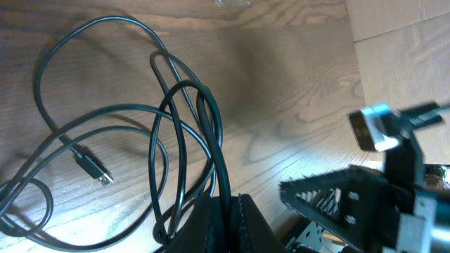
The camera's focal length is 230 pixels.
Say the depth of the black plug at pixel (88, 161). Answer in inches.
~9.2 inches
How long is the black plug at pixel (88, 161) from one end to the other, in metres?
~0.052 metres
